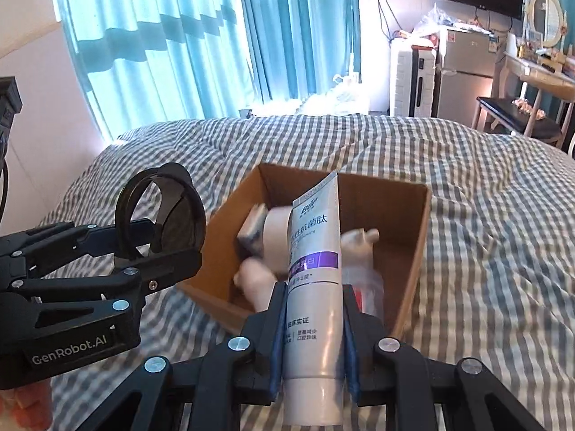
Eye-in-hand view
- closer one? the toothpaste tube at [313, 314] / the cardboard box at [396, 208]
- The toothpaste tube
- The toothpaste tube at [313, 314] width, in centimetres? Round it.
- 2 centimetres
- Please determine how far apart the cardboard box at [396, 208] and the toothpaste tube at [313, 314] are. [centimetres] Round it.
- 24 centimetres
